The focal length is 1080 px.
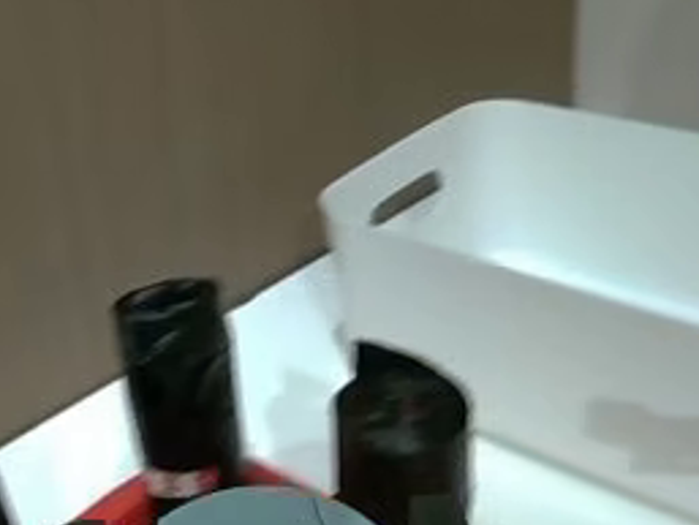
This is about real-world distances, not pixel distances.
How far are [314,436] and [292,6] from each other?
273mm

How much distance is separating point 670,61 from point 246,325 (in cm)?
44.9

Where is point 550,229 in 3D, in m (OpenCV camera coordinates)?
(0.132, -0.023, 0.737)

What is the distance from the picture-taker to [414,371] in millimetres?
377

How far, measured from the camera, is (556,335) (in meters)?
0.530

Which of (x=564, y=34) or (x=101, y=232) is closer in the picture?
(x=101, y=232)

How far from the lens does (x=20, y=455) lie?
1.989 ft

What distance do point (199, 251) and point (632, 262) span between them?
277 mm

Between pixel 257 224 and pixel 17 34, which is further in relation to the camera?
pixel 257 224

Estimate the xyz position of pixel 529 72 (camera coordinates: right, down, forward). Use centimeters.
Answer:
(15.1, -16.3, 93.1)

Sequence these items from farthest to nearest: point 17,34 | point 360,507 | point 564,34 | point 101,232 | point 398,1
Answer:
point 564,34 → point 398,1 → point 101,232 → point 17,34 → point 360,507

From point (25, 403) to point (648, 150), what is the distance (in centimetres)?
40.3

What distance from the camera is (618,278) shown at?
72.1 cm

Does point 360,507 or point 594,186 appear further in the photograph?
point 594,186

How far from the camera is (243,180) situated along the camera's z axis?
704 millimetres

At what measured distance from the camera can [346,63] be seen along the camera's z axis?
0.745 m

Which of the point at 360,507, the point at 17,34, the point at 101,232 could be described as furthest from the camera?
the point at 101,232

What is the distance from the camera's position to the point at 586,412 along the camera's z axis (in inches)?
21.38

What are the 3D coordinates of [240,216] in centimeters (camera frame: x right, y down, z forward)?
(-7.3, -3.1, 71.2)

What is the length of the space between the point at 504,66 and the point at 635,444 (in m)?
0.440

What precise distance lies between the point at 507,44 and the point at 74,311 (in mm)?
445

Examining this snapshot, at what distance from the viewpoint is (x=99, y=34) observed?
22.72 inches

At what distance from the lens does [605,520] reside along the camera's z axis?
0.544 metres
